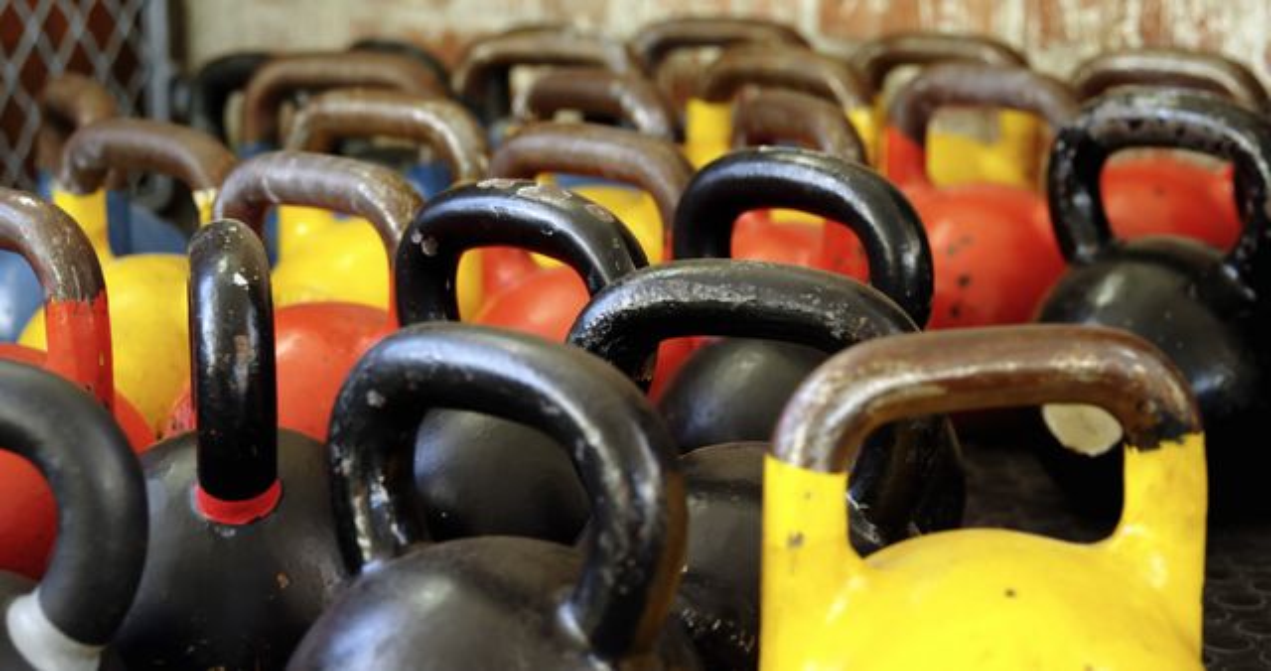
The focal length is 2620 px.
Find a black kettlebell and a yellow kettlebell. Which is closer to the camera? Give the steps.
Black kettlebell: pixel (497, 441), depth ≈ 141.0 cm
Yellow kettlebell: pixel (140, 274), depth ≈ 189.2 cm
Comparison: 141.0 < 189.2
Answer: black kettlebell
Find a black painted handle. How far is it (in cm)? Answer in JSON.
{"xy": [539, 403], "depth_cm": 114.0}
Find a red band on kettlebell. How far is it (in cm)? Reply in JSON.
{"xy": [237, 507], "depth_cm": 131.6}
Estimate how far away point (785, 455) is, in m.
1.144
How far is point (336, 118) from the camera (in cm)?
205.3
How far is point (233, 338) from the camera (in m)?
1.292
